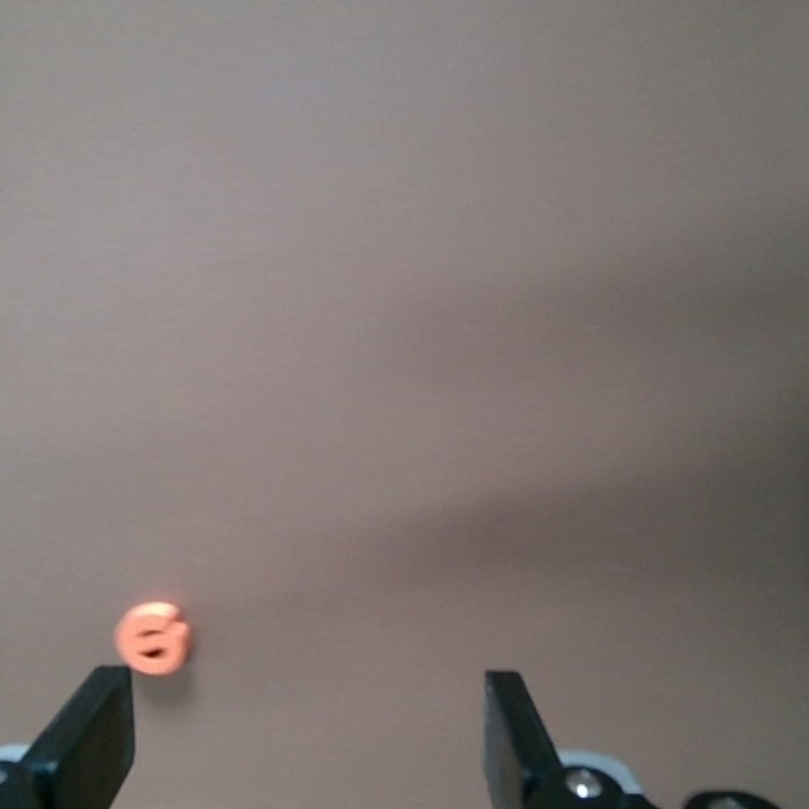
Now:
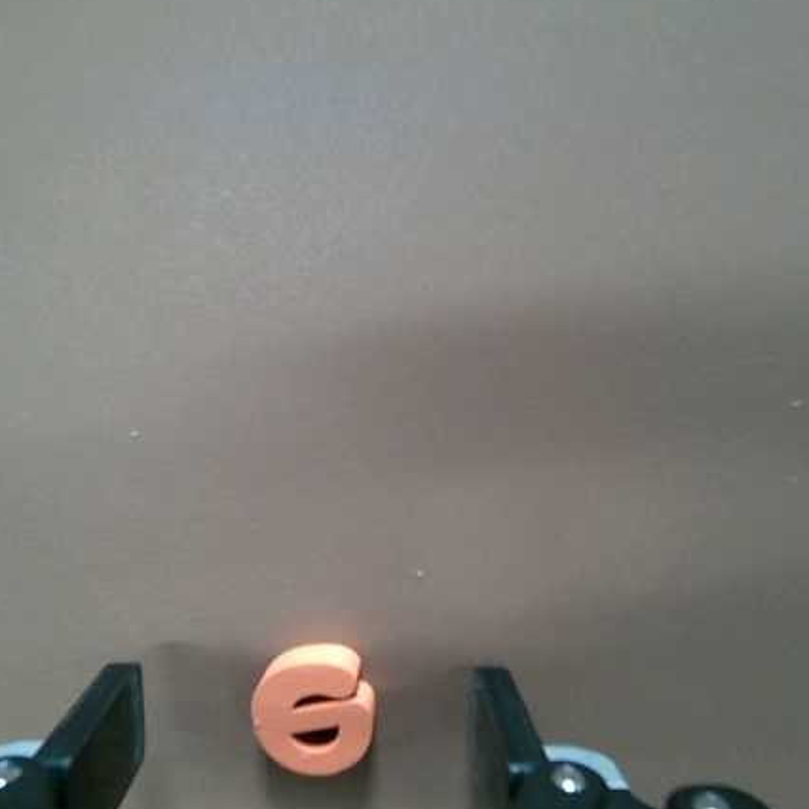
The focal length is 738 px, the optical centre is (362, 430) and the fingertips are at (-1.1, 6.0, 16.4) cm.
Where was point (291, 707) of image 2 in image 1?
[136, 638]
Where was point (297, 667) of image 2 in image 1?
[135, 617]
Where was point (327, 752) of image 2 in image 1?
[161, 662]
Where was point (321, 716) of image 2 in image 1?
[153, 642]
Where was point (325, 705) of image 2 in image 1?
[155, 636]
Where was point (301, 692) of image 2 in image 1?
[139, 630]
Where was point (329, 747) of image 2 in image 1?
[161, 658]
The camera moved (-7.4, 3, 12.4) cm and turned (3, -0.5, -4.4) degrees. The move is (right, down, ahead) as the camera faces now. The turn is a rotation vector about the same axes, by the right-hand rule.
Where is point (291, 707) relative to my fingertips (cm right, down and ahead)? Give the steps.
Match in image 1: (136, 638)
Lens distortion: small
Corrected for the turn = (136, 638) rotated by (-3, 0.5, 4.4) degrees = (123, 662)
Disparity in x = 123 - 291 = -168 px
Pixels from centre = 123 - 362 = -239 px
Depth = (focal length * move right - pixels from centre * move ahead) / disparity = (738 * (-7.4) - (-239) * 12.4) / (-168) = (-5461.2 - (-2963.6)) / (-168) = -2497.6 / (-168) = 14.9 cm
Right of the camera = (x - centre x) * depth / focal length = (291 - 362) * 14.9 / 738 = -1.4 cm
Down from the camera = (y - centre y) * depth / focal length = (707 - 430) * 14.9 / 738 = 5.6 cm
From the fingertips = (right, down, depth) - fingertips = (-1.4, 5.6, 14.9) - (-1.1, 6.0, 16.4) = (-0.3, -0.4, -1.5) cm
Between the fingers? yes
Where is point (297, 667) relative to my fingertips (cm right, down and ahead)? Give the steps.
Match in image 1: (135, 617)
Lens distortion: small
Corrected for the turn = (135, 617) rotated by (-3, 0.5, 4.4) degrees = (124, 640)
Disparity in x = 124 - 297 = -173 px
Pixels from centre = 124 - 362 = -238 px
Depth = (focal length * move right - pixels from centre * move ahead) / disparity = (738 * (-7.4) - (-238) * 12.4) / (-173) = (-5461.2 - (-2951.2)) / (-173) = -2510 / (-173) = 14.5 cm
Right of the camera = (x - centre x) * depth / focal length = (297 - 362) * 14.5 / 738 = -1.3 cm
Down from the camera = (y - centre y) * depth / focal length = (667 - 430) * 14.5 / 738 = 4.7 cm
From the fingertips = (right, down, depth) - fingertips = (-1.3, 4.7, 14.5) - (-1.1, 6.0, 16.4) = (-0.2, -1.3, -1.9) cm
Between the fingers? maybe
